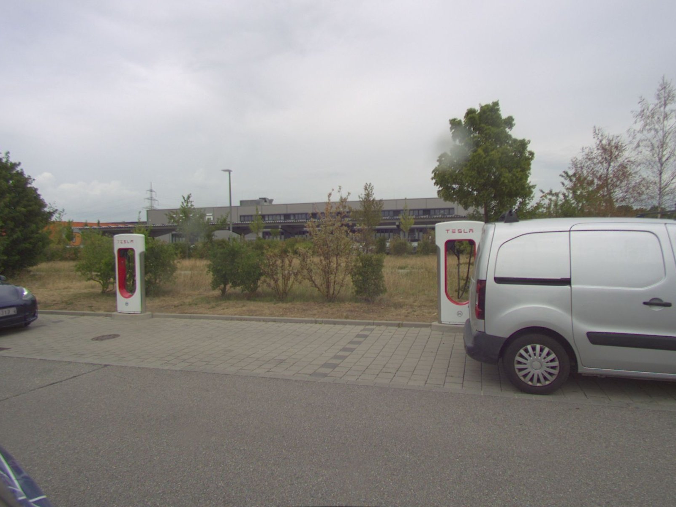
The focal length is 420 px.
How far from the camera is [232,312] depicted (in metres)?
9.09

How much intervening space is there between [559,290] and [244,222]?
77.7 meters

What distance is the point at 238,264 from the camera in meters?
10.7

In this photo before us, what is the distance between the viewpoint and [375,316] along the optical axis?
840 centimetres

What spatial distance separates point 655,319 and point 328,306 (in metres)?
6.55

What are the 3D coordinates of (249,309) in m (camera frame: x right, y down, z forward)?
(-2.01, 1.24, 9.61)

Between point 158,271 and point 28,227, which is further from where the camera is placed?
point 28,227

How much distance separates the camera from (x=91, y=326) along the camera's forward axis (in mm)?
8564

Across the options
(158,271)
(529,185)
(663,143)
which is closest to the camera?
(158,271)

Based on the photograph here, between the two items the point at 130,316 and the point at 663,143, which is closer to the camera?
the point at 130,316

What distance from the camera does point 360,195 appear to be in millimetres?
31515

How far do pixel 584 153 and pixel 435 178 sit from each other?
11997 mm

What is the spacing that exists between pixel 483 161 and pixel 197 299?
8689 millimetres

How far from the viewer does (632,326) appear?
3959mm

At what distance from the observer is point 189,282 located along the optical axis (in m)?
13.6

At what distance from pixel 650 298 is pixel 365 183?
1117 inches

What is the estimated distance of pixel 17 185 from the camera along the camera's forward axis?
18.4 metres

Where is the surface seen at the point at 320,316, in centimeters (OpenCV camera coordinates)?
(-34, 122, 846)

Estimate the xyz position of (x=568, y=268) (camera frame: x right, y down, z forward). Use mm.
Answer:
(2279, 149, 4167)

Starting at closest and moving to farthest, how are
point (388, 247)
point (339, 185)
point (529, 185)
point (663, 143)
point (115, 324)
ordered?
point (115, 324)
point (339, 185)
point (529, 185)
point (663, 143)
point (388, 247)

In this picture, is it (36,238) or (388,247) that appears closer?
(36,238)

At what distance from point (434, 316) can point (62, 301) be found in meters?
9.95

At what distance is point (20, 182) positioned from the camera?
18.6 m
